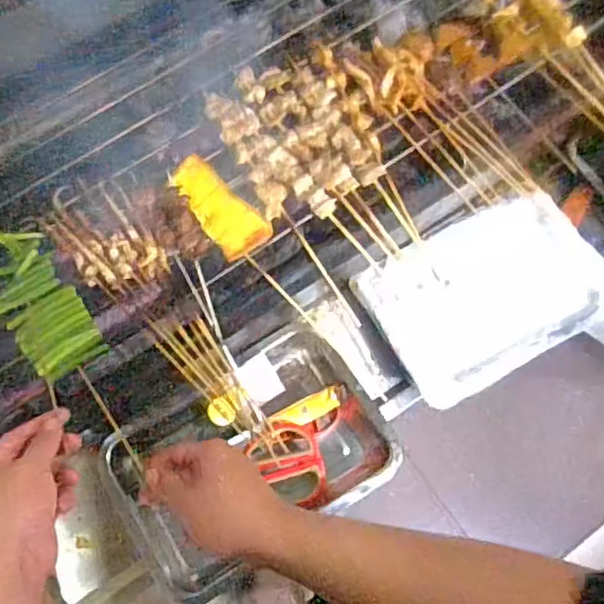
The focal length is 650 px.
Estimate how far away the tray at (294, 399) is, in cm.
76.9
